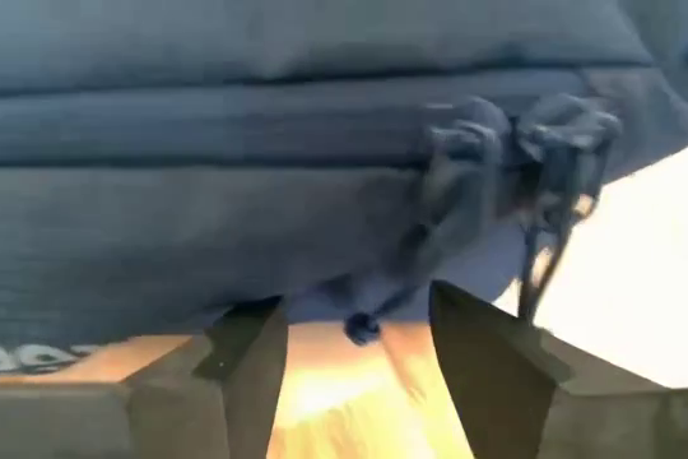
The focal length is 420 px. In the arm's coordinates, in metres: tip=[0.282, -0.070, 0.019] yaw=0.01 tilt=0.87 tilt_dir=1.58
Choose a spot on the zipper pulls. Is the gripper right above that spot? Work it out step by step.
Zipper pulls: pixel (553, 170)
Where the gripper would land: (363, 298)
Error right in the image ≈ 0.036 m
Error up in the image ≈ 0.014 m
Image right, in the arm's axes = (cos(yaw), sin(yaw)) = (cos(0.01), sin(0.01)) = (1.000, 0.010)
Image up, in the arm's axes = (-sin(yaw), cos(yaw)) = (-0.010, 1.000)
Move = error right × image right + error up × image up = 0.036 × (1.000, 0.010) + 0.014 × (-0.010, 1.000) = (0.036, 0.014) m
New position = tip + move = (0.282, -0.070) + (0.036, 0.014) = (0.318, -0.056) m
Distance to move = √(0.036² + 0.014²) = 0.039 m
Lined up (within 0.02 m)? 0.039 ≥ 0.02, so no
